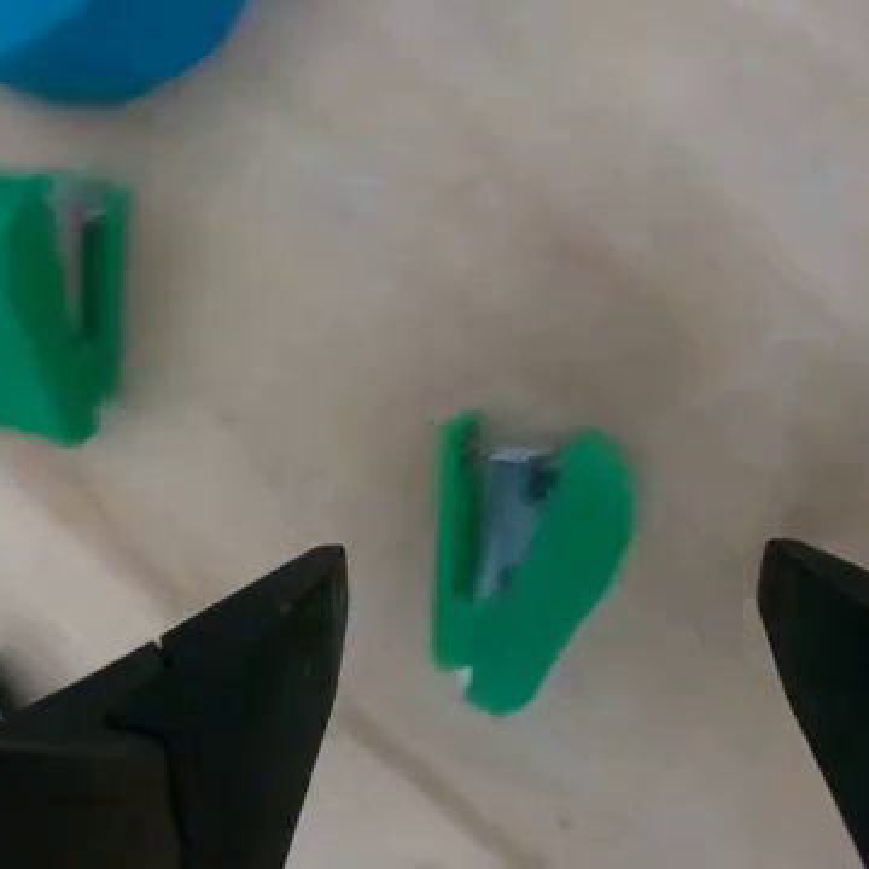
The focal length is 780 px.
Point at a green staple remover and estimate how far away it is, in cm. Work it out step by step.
Position in the image: (532, 561)
Opposite edges: (435, 562), (619, 567)
Apparent size = √((619 − 435)² + (567 − 562)²) = 184 px
Physical size ≈ 2.7 cm
Depth = focal length × physical size ÷ apparent size = 780 × 2.7 ÷ 184 = 11.4 cm
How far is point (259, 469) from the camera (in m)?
0.129
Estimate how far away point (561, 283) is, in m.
0.115
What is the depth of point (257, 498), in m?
0.130
